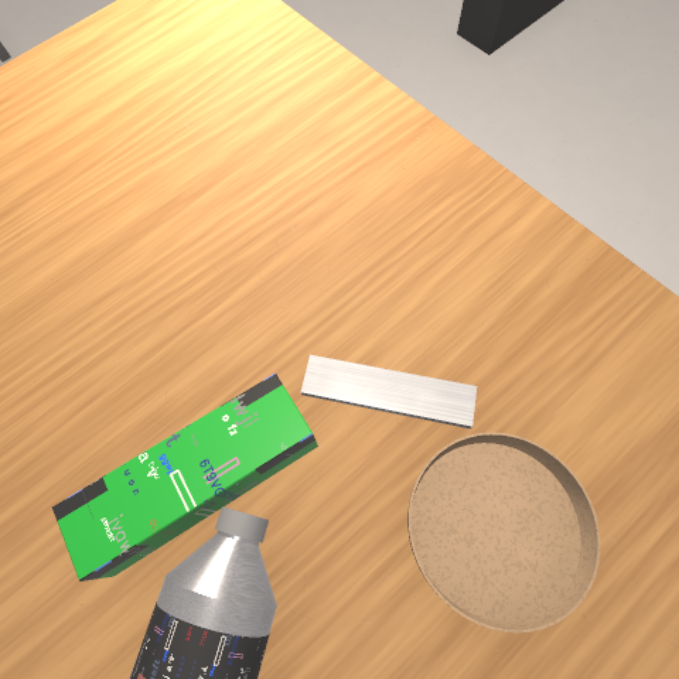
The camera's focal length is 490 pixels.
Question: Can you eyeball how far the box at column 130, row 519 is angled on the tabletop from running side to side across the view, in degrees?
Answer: approx. 33°

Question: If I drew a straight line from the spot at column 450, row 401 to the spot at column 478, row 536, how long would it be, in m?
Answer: approx. 0.089 m

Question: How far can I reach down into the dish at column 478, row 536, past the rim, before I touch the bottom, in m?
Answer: approx. 0.020 m

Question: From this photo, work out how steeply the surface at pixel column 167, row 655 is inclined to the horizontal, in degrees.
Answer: approx. 18°

